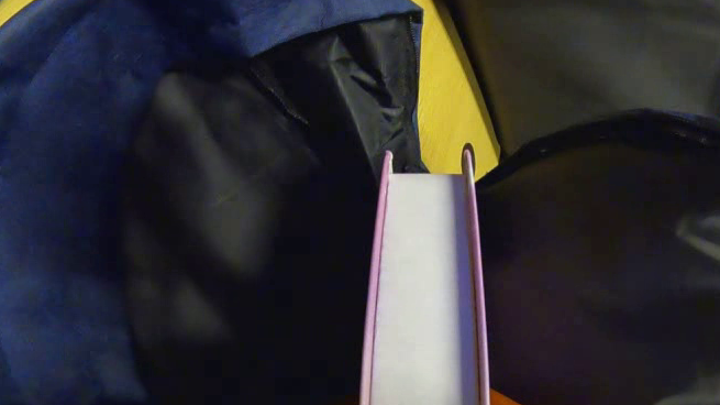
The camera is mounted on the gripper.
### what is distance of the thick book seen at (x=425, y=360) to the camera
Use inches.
~3.3 inches

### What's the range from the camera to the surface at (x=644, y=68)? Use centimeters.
~25.9 centimeters

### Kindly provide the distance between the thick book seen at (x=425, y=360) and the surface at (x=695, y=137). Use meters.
~0.140 meters

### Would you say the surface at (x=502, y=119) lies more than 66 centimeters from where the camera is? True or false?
false

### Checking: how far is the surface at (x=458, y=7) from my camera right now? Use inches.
~12.2 inches

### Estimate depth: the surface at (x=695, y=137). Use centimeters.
~9.0 centimeters

